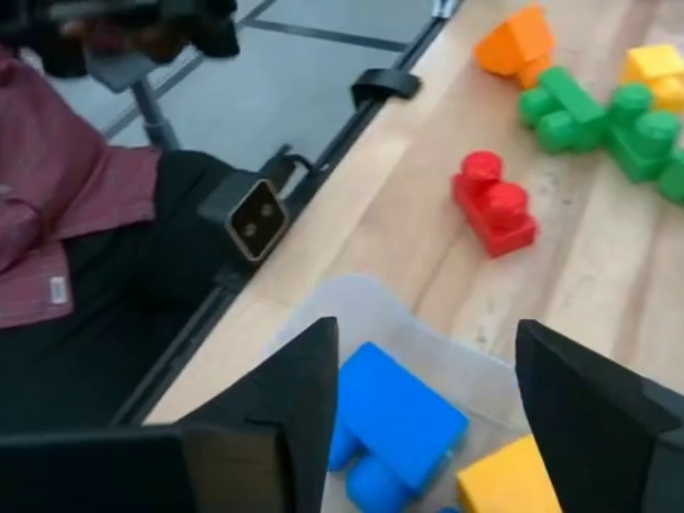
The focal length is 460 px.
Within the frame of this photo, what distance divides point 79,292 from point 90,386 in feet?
0.40

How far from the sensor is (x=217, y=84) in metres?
2.02

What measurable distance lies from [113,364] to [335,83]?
5.031 feet

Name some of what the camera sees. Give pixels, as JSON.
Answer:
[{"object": "clear box", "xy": [358, 319]}]

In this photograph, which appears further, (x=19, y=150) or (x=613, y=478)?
(x=19, y=150)

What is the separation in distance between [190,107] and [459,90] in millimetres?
1787

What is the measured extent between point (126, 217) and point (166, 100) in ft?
5.22

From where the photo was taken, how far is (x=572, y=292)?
0.846 ft

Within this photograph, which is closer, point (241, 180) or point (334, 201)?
point (241, 180)

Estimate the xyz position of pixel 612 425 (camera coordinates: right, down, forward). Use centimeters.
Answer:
(4.0, 2.5, 6.4)

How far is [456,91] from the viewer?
0.39 meters

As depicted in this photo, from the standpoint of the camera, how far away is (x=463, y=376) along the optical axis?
0.805 feet

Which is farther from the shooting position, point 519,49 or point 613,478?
point 519,49

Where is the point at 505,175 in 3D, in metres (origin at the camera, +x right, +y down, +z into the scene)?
(0.117, -0.058, 0.320)

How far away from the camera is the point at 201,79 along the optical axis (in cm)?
206.4

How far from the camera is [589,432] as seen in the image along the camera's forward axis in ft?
0.23

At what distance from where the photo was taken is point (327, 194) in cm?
34.9

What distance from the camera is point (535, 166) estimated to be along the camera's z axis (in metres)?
0.32
